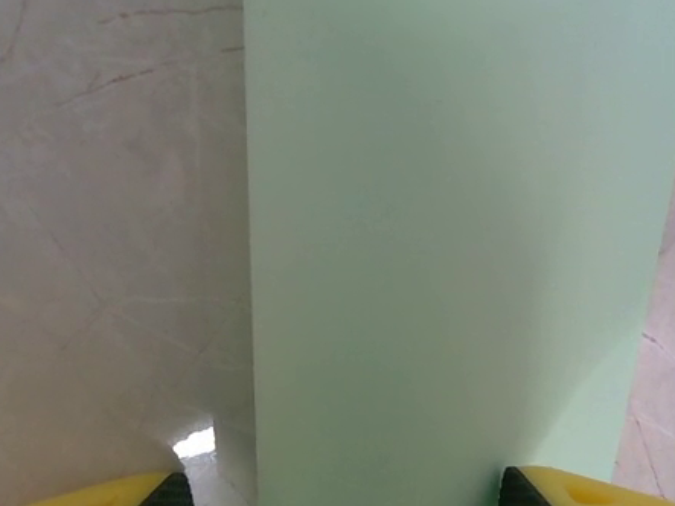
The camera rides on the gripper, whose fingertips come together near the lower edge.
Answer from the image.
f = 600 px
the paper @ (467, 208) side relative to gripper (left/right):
right
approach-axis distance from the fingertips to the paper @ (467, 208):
2.1cm
